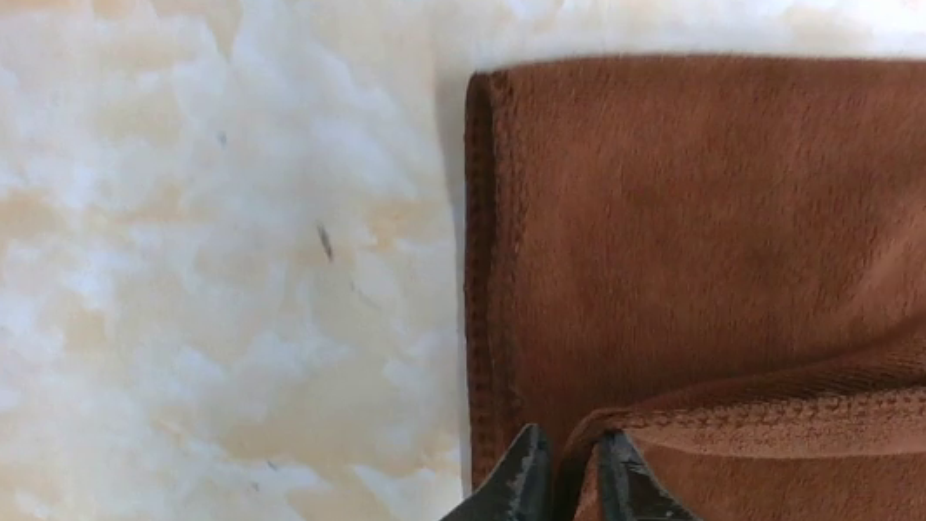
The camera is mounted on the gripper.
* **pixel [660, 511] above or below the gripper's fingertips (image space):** below
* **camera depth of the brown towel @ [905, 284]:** 20.5 cm
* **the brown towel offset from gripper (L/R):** 9.1 cm to the right
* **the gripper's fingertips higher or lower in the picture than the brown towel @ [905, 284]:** lower
